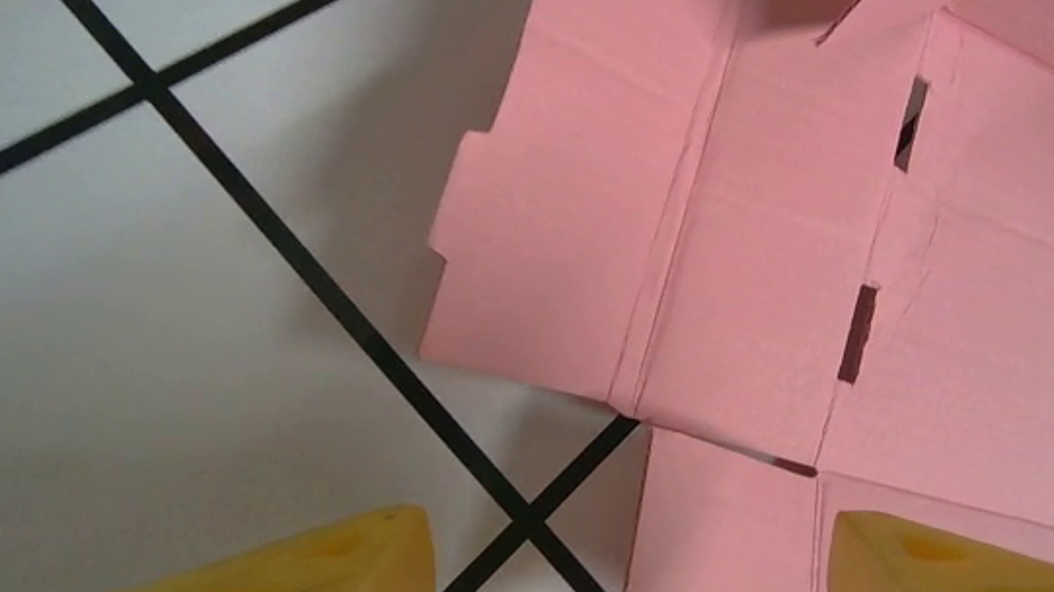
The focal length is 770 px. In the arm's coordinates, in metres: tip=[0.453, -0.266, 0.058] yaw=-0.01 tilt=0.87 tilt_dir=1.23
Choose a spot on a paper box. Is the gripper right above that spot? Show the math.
Paper box: at (984, 332)
Going straight down, the gripper lands at: (533, 547)
Error right in the image ≈ 0.097 m
Error up in the image ≈ 0.045 m
Image right, in the arm's axes = (cos(yaw), sin(yaw)) = (cos(-0.01), sin(-0.01)) = (1.000, -0.010)
Image up, in the arm's axes = (-sin(yaw), cos(yaw)) = (0.010, 1.000)
Move = error right × image right + error up × image up = 0.097 × (1.000, -0.010) + 0.045 × (0.010, 1.000) = (0.097, 0.044) m
New position = tip + move = (0.453, -0.266) + (0.097, 0.044) = (0.550, -0.222) m
Distance to move = √(0.097² + 0.044²) = 0.107 m
Lined up (within 0.02 m)? 0.107 ≥ 0.02, so no
